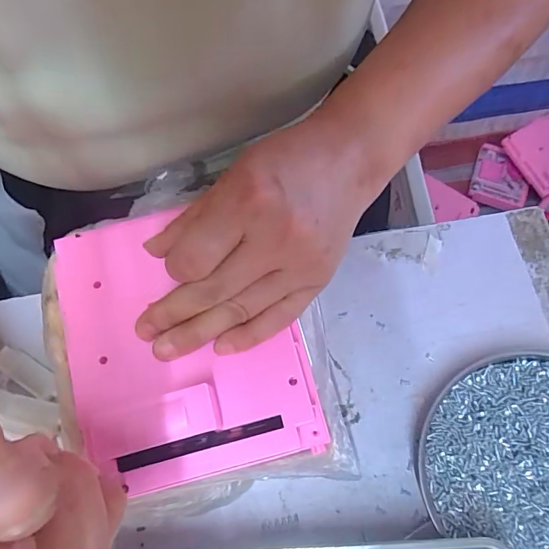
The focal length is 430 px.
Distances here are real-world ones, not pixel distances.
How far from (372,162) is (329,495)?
7.70 inches

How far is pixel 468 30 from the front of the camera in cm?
27.9

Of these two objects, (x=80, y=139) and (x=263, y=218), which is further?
(x=80, y=139)

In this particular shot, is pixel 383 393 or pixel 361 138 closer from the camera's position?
pixel 361 138

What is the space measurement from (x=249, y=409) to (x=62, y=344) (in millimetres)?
120

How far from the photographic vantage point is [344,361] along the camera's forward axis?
0.923ft

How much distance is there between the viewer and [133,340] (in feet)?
0.787

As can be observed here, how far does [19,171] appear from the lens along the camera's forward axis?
0.279 meters

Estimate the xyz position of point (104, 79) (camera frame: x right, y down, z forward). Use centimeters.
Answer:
(-7.9, -8.8, 22.5)

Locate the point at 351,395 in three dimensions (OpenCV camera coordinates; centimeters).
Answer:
(5.0, 8.0, 27.1)

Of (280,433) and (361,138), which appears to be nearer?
(280,433)

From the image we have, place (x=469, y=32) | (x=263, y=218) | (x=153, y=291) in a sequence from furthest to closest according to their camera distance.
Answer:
1. (x=469, y=32)
2. (x=153, y=291)
3. (x=263, y=218)

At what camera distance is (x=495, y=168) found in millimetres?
1067

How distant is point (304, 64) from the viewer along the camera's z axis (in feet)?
0.847

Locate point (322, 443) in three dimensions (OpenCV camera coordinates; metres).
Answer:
(0.026, 0.092, 0.222)

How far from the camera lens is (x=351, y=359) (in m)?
0.281

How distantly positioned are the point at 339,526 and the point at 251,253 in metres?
0.171

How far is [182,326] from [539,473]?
22.5cm

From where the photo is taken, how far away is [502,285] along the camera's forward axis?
0.300 m

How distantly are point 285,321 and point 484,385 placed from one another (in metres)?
0.137

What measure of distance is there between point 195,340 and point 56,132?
0.407 ft

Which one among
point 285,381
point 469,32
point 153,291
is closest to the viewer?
point 285,381

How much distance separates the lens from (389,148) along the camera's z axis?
25.3cm
